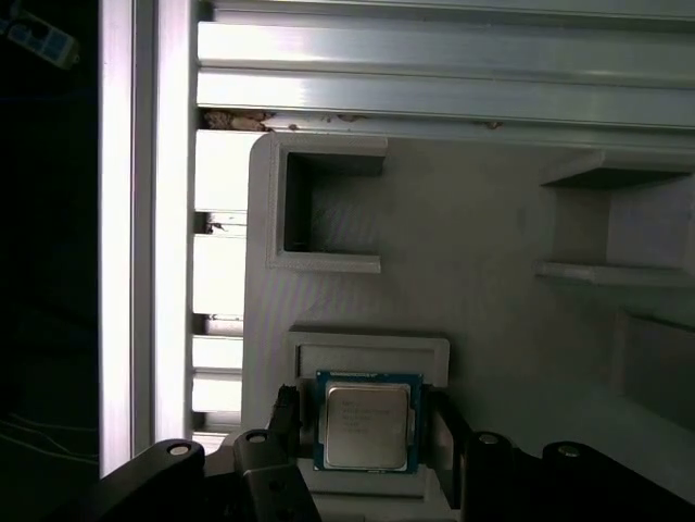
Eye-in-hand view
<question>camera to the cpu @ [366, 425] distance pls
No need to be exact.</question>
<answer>149 mm</answer>
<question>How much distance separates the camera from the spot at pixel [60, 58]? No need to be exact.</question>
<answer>960 mm</answer>
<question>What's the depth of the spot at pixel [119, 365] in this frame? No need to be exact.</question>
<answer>167 mm</answer>
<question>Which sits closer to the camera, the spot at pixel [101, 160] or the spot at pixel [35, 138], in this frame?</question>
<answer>the spot at pixel [101, 160]</answer>
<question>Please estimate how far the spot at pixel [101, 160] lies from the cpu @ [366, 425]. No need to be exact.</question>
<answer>140 mm</answer>
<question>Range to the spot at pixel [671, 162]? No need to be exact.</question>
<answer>121 mm</answer>
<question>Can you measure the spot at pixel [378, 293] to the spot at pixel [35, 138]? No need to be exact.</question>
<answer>1133 mm</answer>
